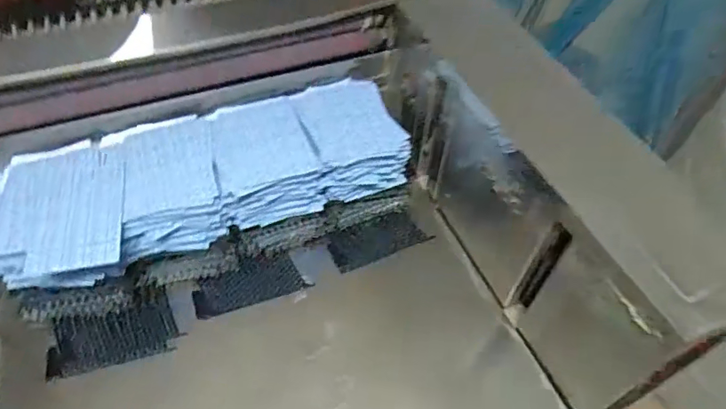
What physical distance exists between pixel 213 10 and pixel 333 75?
257 millimetres

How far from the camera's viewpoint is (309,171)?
0.731 m

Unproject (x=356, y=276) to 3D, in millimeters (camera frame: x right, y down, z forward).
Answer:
(-10, 109, 763)

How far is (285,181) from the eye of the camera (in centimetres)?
71.8

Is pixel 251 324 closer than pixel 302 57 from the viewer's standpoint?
Yes

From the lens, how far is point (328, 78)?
86.4cm

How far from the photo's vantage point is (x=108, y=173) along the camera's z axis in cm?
71.0

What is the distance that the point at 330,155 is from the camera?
2.436 ft

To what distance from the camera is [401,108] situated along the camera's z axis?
89.2 centimetres

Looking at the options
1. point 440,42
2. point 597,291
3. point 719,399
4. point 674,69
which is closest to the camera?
point 597,291

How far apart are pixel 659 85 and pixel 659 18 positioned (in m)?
0.205

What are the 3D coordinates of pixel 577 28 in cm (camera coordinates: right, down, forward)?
(76.1, -62.7, 185.7)

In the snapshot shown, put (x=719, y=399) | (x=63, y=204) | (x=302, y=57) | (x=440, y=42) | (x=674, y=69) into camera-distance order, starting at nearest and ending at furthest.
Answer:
(x=63, y=204) < (x=440, y=42) < (x=302, y=57) < (x=719, y=399) < (x=674, y=69)

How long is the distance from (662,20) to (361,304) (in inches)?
57.48

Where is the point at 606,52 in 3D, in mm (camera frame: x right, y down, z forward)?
(832, -517, 1785)

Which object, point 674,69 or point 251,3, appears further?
point 674,69

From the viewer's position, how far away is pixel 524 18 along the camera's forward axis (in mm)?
2064

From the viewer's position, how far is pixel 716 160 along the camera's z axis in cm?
125.8

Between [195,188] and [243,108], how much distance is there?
0.179 metres

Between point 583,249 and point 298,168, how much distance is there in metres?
0.387

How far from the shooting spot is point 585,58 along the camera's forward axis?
1852 mm

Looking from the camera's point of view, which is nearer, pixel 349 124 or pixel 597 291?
pixel 597 291

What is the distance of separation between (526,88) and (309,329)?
1.505 feet
